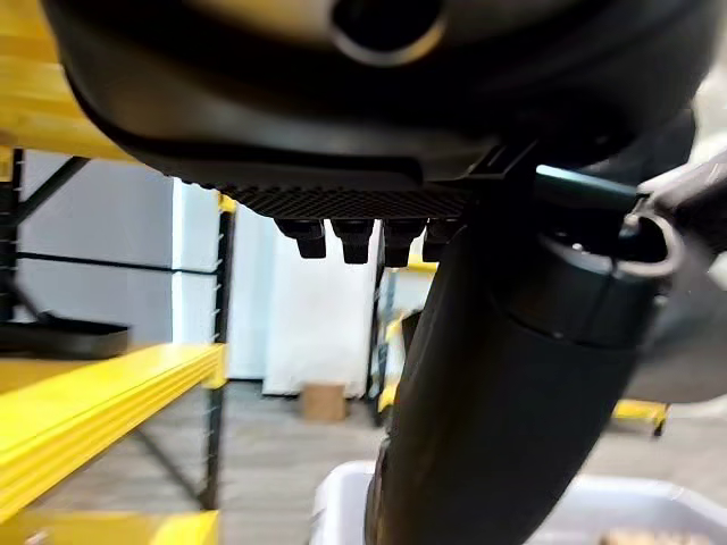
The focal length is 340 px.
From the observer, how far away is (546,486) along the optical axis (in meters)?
0.070

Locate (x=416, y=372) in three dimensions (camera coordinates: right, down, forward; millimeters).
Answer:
(8, 19, 77)

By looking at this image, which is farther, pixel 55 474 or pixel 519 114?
pixel 55 474

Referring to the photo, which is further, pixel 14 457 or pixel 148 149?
pixel 14 457

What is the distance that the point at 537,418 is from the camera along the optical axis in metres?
0.063

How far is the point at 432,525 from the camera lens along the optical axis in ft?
0.261

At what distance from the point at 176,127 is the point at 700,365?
0.179 m

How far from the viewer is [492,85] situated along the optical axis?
1.71 inches

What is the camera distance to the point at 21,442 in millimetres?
255

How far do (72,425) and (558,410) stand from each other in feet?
1.293

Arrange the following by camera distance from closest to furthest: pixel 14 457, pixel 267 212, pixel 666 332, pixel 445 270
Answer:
pixel 445 270
pixel 267 212
pixel 666 332
pixel 14 457

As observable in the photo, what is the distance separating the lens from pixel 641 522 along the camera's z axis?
0.509 m

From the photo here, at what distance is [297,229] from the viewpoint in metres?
0.128

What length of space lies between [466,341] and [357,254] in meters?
0.093

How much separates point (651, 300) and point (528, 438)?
0.032m

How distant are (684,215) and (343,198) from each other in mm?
210

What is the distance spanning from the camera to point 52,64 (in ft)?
1.144

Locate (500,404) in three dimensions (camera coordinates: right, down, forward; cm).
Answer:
(2.2, 2.2, 6.3)

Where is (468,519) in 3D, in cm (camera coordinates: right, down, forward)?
(1.9, 5.1, 7.6)

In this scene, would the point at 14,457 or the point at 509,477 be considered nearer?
the point at 509,477

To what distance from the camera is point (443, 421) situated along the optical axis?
70 millimetres

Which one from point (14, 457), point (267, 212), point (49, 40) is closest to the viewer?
point (267, 212)
